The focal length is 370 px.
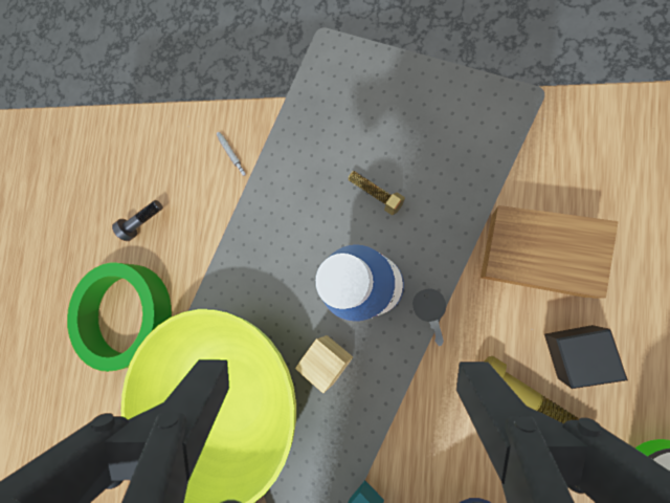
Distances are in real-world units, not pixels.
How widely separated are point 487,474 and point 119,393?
13.28 inches

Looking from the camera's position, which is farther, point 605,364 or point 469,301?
point 469,301

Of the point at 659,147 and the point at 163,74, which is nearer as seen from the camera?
the point at 659,147

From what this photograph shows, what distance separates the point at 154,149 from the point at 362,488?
369 mm

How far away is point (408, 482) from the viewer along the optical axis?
0.289m

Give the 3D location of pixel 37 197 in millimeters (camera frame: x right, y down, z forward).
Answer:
(-338, -61, 425)

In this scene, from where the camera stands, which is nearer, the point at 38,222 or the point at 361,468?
the point at 361,468

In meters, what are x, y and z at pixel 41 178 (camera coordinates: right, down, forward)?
(-0.335, -0.083, 0.426)

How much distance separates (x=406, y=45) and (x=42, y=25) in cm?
173.2

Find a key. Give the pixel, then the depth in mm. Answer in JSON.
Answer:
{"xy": [430, 310], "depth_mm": 292}

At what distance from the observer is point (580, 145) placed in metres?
0.282

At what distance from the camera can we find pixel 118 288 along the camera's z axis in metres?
0.381

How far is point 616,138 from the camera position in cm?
27.6

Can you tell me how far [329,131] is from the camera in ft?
1.098

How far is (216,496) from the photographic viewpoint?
292mm

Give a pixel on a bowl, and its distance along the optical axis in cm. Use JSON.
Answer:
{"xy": [245, 411], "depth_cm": 32.3}

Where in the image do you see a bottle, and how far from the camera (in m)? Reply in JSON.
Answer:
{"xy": [357, 282], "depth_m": 0.202}

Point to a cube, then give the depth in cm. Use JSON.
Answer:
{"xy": [324, 363], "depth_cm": 28.5}

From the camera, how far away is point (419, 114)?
31.5 cm

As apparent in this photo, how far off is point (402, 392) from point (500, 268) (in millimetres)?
123

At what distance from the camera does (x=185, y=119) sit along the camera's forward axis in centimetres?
38.1

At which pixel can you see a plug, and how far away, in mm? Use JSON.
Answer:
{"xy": [230, 152], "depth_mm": 355}

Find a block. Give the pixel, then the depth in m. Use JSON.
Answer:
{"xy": [550, 252], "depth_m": 0.247}
